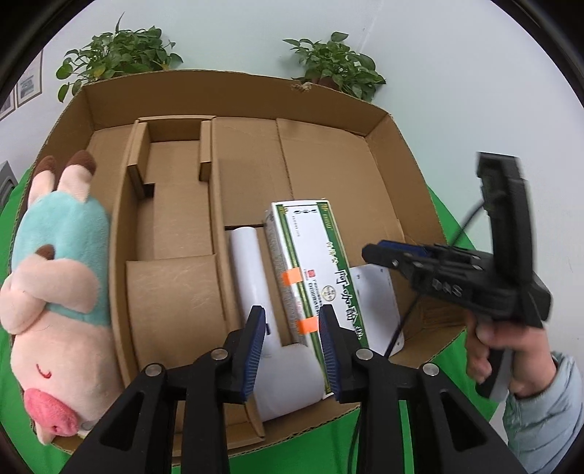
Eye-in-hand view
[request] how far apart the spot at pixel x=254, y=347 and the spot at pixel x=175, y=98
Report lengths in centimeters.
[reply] ~29.8cm
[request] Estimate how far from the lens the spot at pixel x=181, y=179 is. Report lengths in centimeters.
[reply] ~18.3cm
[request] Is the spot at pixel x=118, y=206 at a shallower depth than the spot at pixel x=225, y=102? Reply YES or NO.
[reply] YES
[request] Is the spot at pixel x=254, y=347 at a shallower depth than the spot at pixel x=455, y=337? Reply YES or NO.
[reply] YES
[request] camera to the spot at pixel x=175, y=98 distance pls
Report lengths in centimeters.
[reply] ~20.9cm
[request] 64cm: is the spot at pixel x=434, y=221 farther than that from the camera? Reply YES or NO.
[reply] NO
